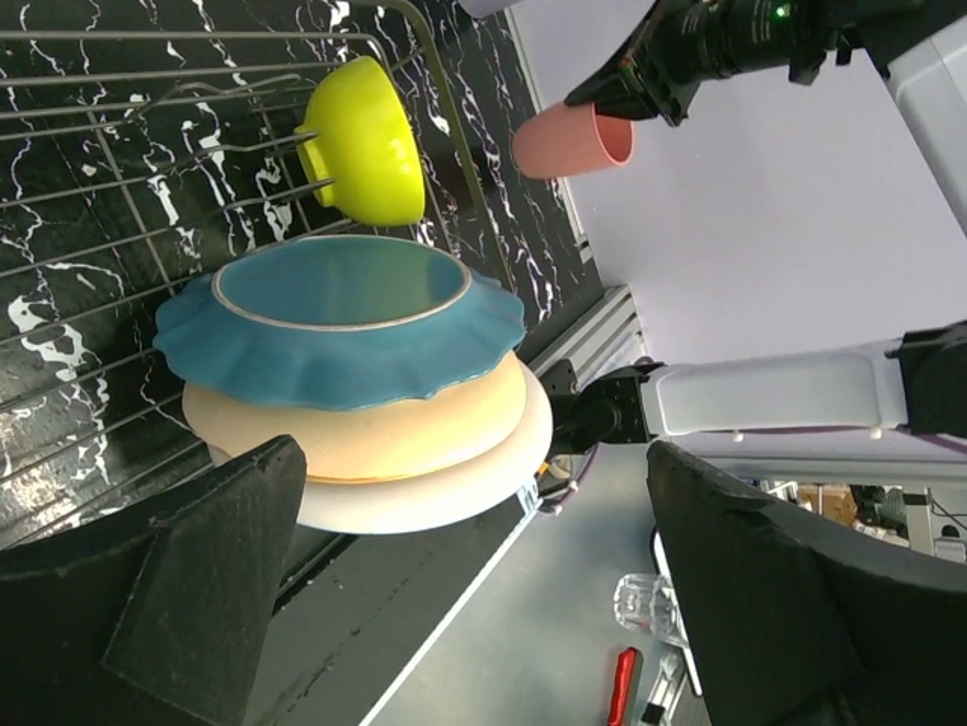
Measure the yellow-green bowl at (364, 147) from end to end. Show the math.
Real size ≈ 9.7 cm
Edge pixels: (332, 73), (382, 225)
Size in the image = √((382 - 332)² + (225 - 73)²) = 160 px
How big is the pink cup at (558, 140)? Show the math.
Real size ≈ 11.9 cm
Edge pixels: (514, 140), (633, 140)
Size in the image = 633 - 514 = 119 px
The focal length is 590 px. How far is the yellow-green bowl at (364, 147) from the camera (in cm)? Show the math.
Distance from the camera = focal length × real size / size in the image = 590 × 9.7 / 160 = 35.8 cm
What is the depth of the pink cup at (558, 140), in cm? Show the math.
Distance from the camera = focal length × real size / size in the image = 590 × 11.9 / 119 = 59.0 cm
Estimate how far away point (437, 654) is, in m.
0.51
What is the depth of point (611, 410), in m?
0.53
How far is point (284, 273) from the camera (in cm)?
33.1
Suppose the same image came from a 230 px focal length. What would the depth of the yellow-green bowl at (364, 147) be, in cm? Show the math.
Distance from the camera = focal length × real size / size in the image = 230 × 9.7 / 160 = 13.9 cm
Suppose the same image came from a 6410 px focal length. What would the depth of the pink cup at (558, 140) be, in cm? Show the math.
Distance from the camera = focal length × real size / size in the image = 6410 × 11.9 / 119 = 641.0 cm
